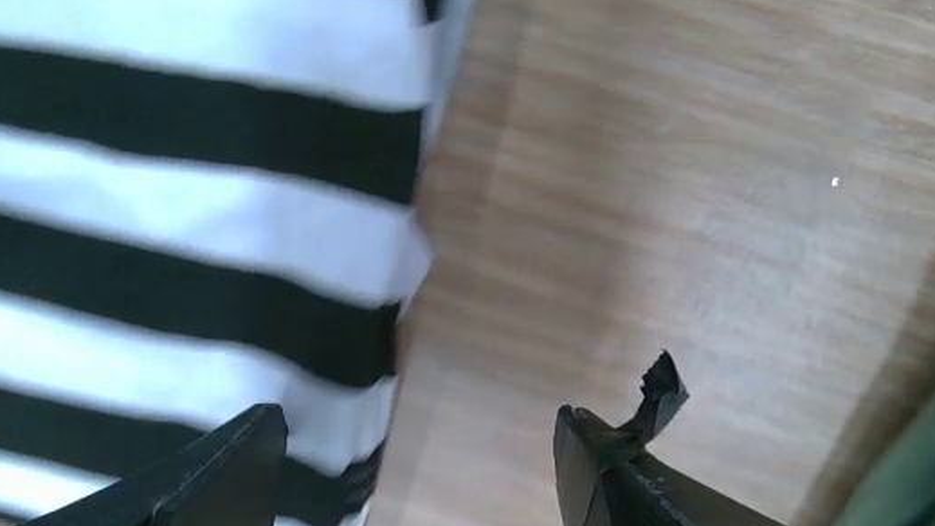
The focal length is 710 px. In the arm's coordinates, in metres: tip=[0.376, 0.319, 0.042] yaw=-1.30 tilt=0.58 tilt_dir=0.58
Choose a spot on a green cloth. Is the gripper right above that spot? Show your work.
Green cloth: pixel (925, 510)
Spot straight below the gripper: (437, 381)
Gap right in the image ≈ 0.105 m
Gap up in the image ≈ -0.015 m
Image right, in the arm's axes = (cos(yaw), sin(yaw)) = (cos(-1.30), sin(-1.30)) = (0.267, -0.964)
Image up, in the arm's axes = (-sin(yaw), cos(yaw)) = (0.964, 0.267)
Move = gap right × image right + gap up × image up = 0.105 × (0.267, -0.964) + (-0.015) × (0.964, 0.267) = (0.014, -0.105) m
Goal = tip + move = (0.376, 0.319) + (0.014, -0.105) = (0.390, 0.214) m
Distance to move = √(0.014² + (-0.105)²) = 0.106 m
Lined up (within 0.02 m)? 0.106 ≥ 0.02, so no
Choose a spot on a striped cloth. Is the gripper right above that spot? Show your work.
Striped cloth: pixel (152, 121)
Spot straight below the gripper: (437, 381)
Gap right in the image ≈ -0.056 m
Gap up in the image ≈ 0.061 m
Image right, in the arm's axes = (cos(yaw), sin(yaw)) = (cos(-1.30), sin(-1.30)) = (0.267, -0.964)
Image up, in the arm's axes = (-sin(yaw), cos(yaw)) = (0.964, 0.267)
Move = gap right × image right + gap up × image up = -0.056 × (0.267, -0.964) + 0.061 × (0.964, 0.267) = (0.044, 0.070) m
Goal = tip + move = (0.376, 0.319) + (0.044, 0.070) = (0.420, 0.389) m
Distance to move = √(0.044² + 0.070²) = 0.083 m
Lined up (within 0.02 m)? 0.083 ≥ 0.02, so no
